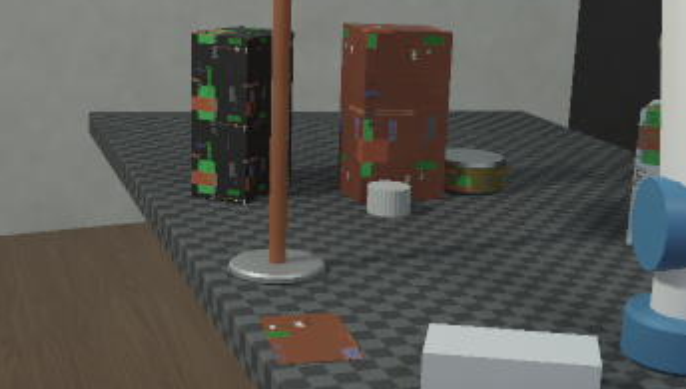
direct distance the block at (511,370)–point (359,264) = 29.0 cm.
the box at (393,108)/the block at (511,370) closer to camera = The block.
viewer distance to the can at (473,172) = 112.9 cm.
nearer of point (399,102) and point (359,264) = Point (359,264).
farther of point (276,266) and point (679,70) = Point (276,266).
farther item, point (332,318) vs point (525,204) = Point (525,204).
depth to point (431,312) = 78.5 cm.
